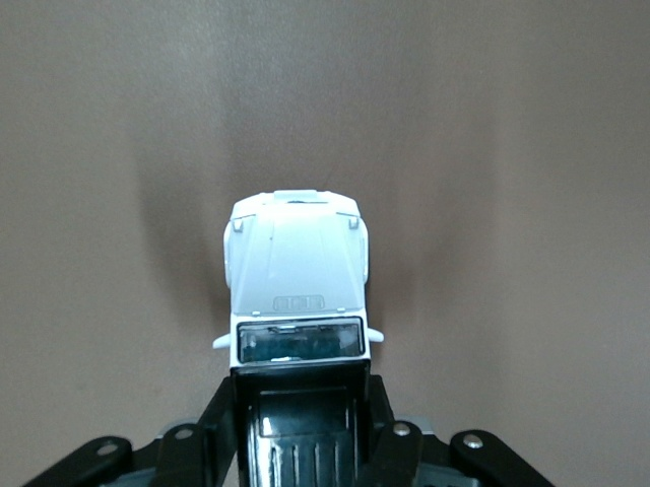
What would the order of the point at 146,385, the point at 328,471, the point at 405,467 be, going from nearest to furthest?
1. the point at 405,467
2. the point at 328,471
3. the point at 146,385

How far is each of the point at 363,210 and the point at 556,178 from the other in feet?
0.272

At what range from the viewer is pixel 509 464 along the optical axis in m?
0.097

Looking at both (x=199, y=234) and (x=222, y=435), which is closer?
(x=222, y=435)

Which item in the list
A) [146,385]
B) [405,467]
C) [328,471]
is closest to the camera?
[405,467]

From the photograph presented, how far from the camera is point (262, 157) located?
15.2 centimetres

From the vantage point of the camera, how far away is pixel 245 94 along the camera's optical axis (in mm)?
148

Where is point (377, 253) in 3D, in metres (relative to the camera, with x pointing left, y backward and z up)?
(-0.020, -0.162, -0.002)

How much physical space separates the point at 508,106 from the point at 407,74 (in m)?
0.043

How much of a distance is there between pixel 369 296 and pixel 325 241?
0.052 m

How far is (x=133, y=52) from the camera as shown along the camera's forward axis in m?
0.143

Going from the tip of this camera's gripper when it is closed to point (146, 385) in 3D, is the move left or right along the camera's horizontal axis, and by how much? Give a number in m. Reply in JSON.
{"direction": "left", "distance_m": 0.065}

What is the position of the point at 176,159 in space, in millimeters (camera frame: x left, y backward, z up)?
(58, -150, 34)

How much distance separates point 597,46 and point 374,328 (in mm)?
146

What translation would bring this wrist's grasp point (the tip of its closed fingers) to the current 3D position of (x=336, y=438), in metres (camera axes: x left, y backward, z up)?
(-0.013, 0.044, 0.004)

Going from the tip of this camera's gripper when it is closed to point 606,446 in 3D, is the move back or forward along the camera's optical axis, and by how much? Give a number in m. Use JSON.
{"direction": "forward", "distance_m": 0.022}

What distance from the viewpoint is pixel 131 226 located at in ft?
0.500

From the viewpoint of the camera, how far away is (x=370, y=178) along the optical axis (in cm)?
15.7

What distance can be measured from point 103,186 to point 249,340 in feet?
0.281

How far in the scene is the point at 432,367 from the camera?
173mm

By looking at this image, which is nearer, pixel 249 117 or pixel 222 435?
pixel 222 435

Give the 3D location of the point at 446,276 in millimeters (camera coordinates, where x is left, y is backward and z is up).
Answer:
(-50, -167, -12)

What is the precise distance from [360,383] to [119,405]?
10.8 cm

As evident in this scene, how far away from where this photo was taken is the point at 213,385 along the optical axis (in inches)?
6.51

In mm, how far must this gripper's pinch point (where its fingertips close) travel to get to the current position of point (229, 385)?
31

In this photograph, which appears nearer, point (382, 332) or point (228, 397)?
point (228, 397)

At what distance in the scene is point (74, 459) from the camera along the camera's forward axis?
0.340 ft
